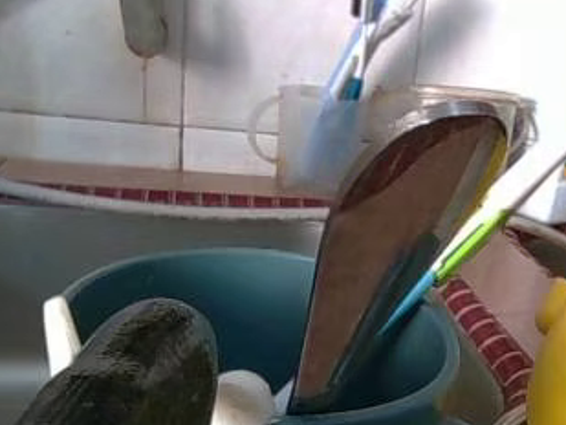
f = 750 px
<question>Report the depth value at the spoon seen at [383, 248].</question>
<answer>About 15.4 centimetres.</answer>
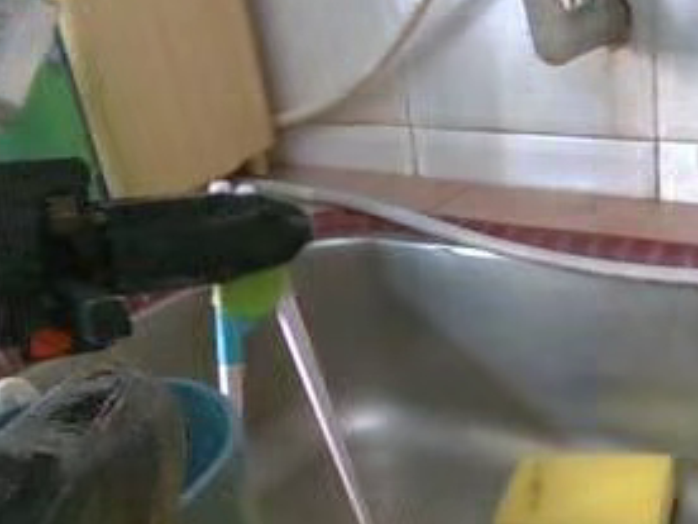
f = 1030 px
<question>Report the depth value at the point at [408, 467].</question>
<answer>About 67.5 centimetres.</answer>
